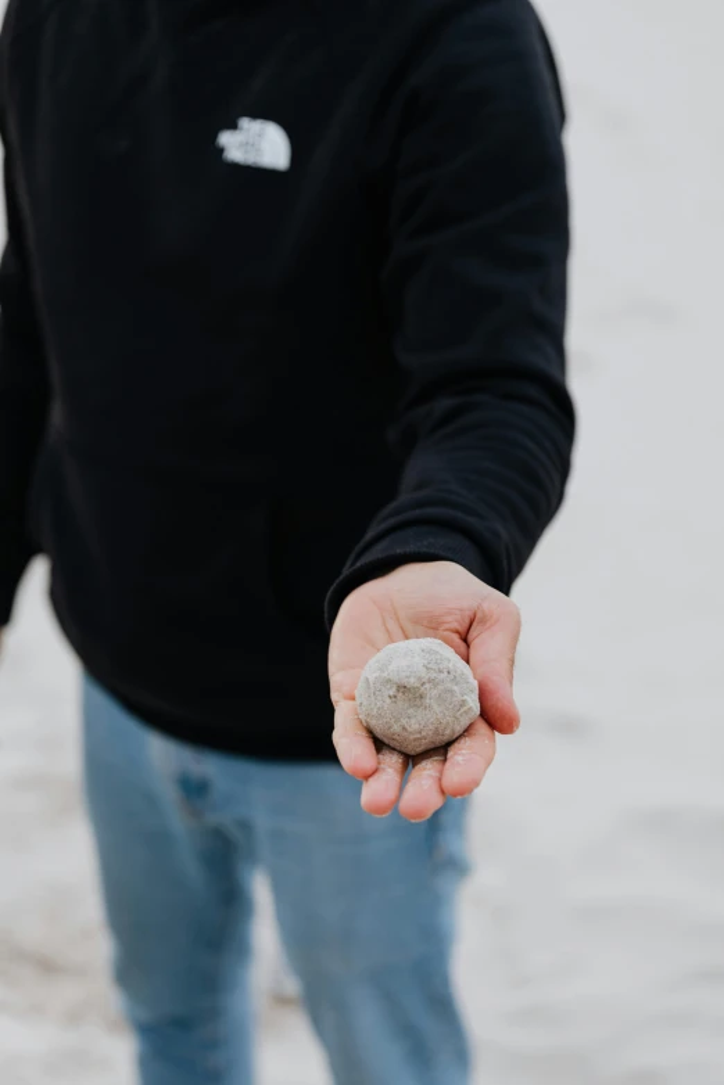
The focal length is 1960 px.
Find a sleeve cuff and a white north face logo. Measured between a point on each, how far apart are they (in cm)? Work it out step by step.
Sleeve cuff: pixel (405, 556), depth ~ 125.2 cm
White north face logo: pixel (255, 144), depth ~ 144.3 cm
Difference across the image ~ 32.0 cm
Depth difference = 144.3 - 125.2 = 19.1 cm
Straight-line distance = sqrt(difference across the image**2 + depth difference**2) = sqrt(32.0**2 + 19.1**2) = 37.3 cm
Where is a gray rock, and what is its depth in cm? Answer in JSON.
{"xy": [418, 696], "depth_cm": 126.4}
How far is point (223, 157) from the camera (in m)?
1.46
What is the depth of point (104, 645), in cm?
160.2
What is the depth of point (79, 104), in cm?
153.5
